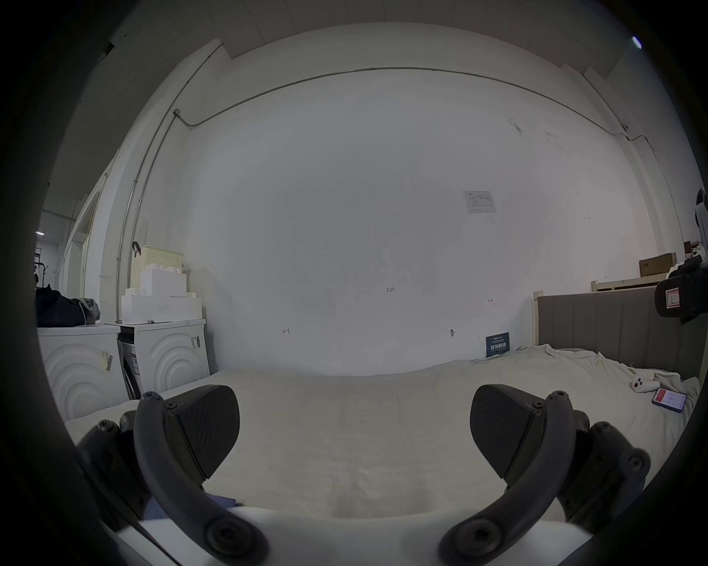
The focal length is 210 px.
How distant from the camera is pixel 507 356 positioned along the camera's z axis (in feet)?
3.09

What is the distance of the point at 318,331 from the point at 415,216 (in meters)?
0.91

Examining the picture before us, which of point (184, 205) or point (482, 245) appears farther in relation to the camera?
point (184, 205)

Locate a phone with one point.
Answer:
[669,399]

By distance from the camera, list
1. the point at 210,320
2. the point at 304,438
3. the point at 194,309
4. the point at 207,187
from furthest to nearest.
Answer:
the point at 207,187 → the point at 210,320 → the point at 194,309 → the point at 304,438

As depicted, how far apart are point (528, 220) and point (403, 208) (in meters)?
0.95

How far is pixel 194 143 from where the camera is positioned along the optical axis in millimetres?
1532

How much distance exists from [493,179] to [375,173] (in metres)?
0.86

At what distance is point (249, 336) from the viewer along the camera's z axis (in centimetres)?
125.1

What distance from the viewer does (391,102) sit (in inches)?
51.03

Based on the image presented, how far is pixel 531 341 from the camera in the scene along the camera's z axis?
1029 millimetres

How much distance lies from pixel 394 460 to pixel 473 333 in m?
0.95

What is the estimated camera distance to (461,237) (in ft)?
3.79

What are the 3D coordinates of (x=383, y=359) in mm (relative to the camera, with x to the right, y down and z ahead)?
(166, 435, 1140)

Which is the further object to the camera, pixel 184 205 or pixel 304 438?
pixel 184 205

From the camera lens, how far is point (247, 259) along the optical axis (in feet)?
4.26

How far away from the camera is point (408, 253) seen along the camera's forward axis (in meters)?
1.18

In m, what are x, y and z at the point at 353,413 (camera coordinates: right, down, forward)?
(-0.004, 0.460, 0.649)
